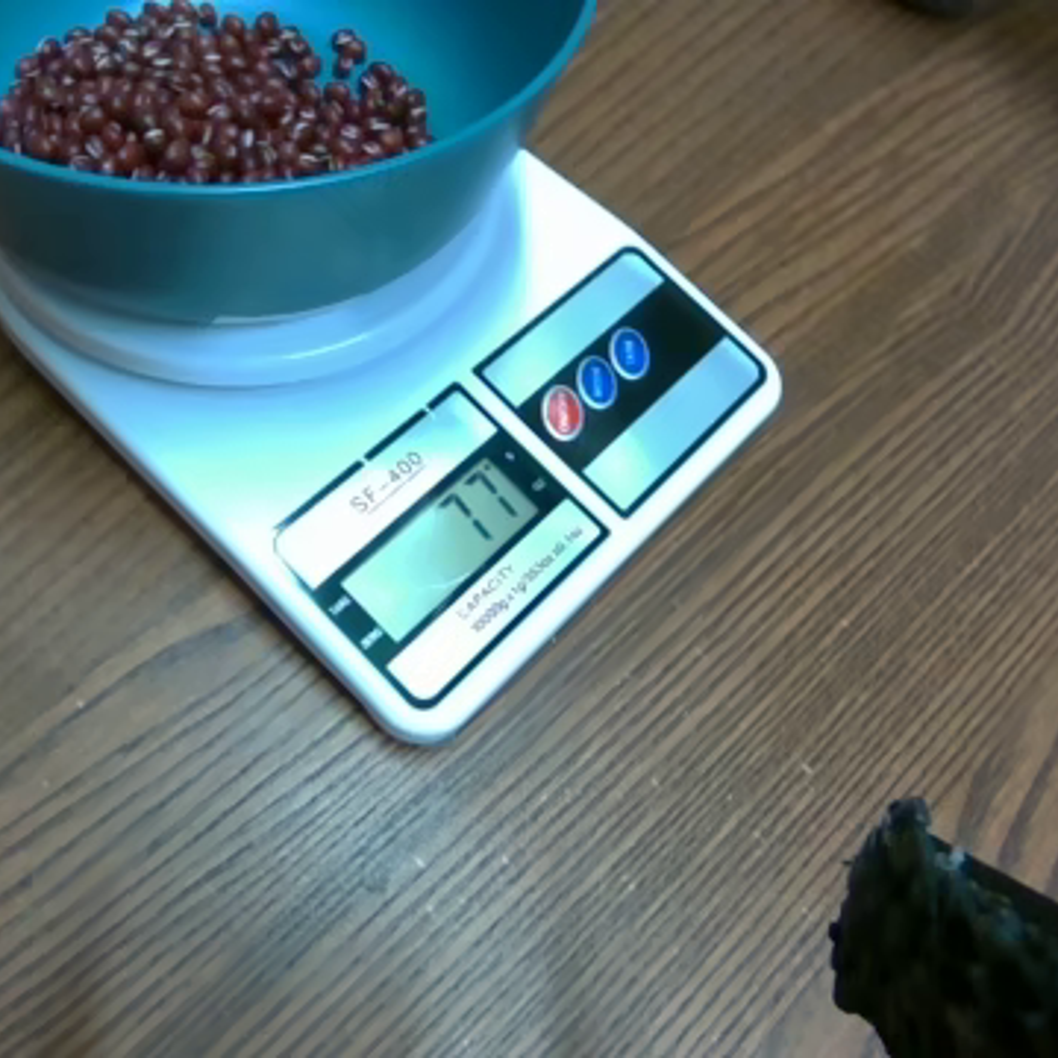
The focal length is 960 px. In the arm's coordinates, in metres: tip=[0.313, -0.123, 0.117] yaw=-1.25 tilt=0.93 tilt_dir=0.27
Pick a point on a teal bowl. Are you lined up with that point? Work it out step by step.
Teal bowl: pixel (183, 251)
Where the gripper would land if it went straight down: (366, 951)
Offset right in the picture ≈ -0.041 m
Offset up in the picture ≈ 0.117 m
Picture right, in the arm's axes = (cos(yaw), sin(yaw)) = (cos(-1.25), sin(-1.25)) = (0.315, -0.949)
Picture up, in the arm's axes = (-sin(yaw), cos(yaw)) = (0.949, 0.315)
Move = offset right × picture right + offset up × picture up = -0.041 × (0.315, -0.949) + 0.117 × (0.949, 0.315) = (0.098, 0.076) m
New position = tip + move = (0.313, -0.123) + (0.098, 0.076) = (0.411, -0.047) m
Length of the move = √(0.098² + 0.076²) = 0.124 m
Lined up (within 0.02 m)? 0.124 ≥ 0.02, so no
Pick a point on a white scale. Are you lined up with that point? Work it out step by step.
White scale: pixel (430, 445)
Where the gripper would land if it went straight down: (366, 951)
Offset right in the picture ≈ 0.012 m
Offset up in the picture ≈ 0.115 m
Picture right, in the arm's axes = (cos(yaw), sin(yaw)) = (cos(-1.25), sin(-1.25)) = (0.315, -0.949)
Picture up, in the arm's axes = (-sin(yaw), cos(yaw)) = (0.949, 0.315)
Move = offset right × picture right + offset up × picture up = 0.012 × (0.315, -0.949) + 0.115 × (0.949, 0.315) = (0.113, 0.025) m
New position = tip + move = (0.313, -0.123) + (0.113, 0.025) = (0.426, -0.098) m
Length of the move = √(0.113² + 0.025²) = 0.116 m
Lined up (within 0.02 m)? 0.116 ≥ 0.02, so no
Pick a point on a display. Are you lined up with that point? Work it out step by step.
Display: pixel (471, 518)
Where the gripper would land if it went straight down: (366, 951)
Offset right in the picture ≈ 0.022 m
Offset up in the picture ≈ 0.097 m
Picture right, in the arm's axes = (cos(yaw), sin(yaw)) = (cos(-1.25), sin(-1.25)) = (0.315, -0.949)
Picture up, in the arm's axes = (-sin(yaw), cos(yaw)) = (0.949, 0.315)
Move = offset right × picture right + offset up × picture up = 0.022 × (0.315, -0.949) + 0.097 × (0.949, 0.315) = (0.099, 0.010) m
New position = tip + move = (0.313, -0.123) + (0.099, 0.010) = (0.412, -0.113) m
Length of the move = √(0.099² + 0.010²) = 0.100 m
Lined up (within 0.02 m)? 0.100 ≥ 0.02, so no
